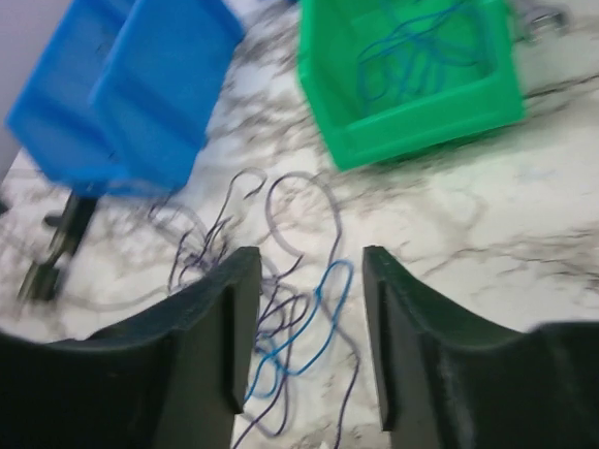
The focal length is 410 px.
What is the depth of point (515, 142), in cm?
25.1
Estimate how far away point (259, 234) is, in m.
0.320
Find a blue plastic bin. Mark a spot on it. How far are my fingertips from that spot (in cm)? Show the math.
Where the fingertips would meet: at (311, 257), depth ~ 14.9 cm
Blue plastic bin: at (111, 114), depth ~ 31.2 cm
Ahead = object depth - fingertip depth = 31.2 - 14.9 = 16.3 cm
Right of the fingertips ~ -16.2 cm
Down from the fingertips ~ -8.9 cm
Straight-line distance = sqrt(ahead**2 + right**2 + down**2) = sqrt(16.3**2 + (-16.2)**2 + (-8.9)**2) = 24.6 cm
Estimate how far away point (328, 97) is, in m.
0.264
